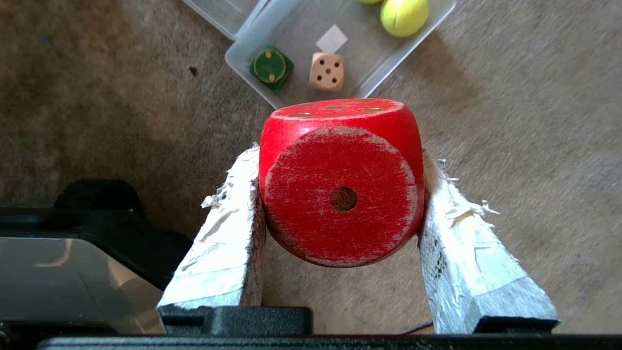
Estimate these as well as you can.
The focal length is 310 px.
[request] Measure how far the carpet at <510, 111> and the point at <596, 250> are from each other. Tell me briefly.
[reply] roughly 31.8 cm
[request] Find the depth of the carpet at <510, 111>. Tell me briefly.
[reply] Roughly 51.1 cm from the viewpoint.
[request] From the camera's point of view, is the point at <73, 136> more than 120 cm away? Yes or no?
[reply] no
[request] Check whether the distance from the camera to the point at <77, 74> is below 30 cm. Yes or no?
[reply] no
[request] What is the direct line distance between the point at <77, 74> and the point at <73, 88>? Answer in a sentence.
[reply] It's about 2.3 cm.
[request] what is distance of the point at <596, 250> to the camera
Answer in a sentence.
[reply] I'd estimate 57.1 cm.
